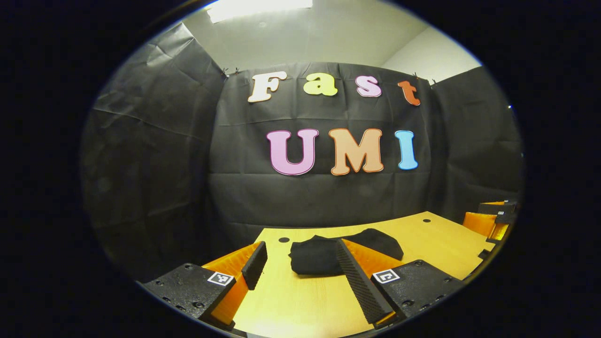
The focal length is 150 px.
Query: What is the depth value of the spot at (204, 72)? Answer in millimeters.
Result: 602 millimeters
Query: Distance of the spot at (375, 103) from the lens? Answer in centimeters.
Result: 78.7 centimeters
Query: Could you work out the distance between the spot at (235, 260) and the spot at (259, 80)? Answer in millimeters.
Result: 1191 millimeters
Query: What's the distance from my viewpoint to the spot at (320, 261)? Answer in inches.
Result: 16.6 inches
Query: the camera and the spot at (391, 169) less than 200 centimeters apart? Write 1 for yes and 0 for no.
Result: 1
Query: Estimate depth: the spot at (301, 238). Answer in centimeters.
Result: 64.8 centimeters
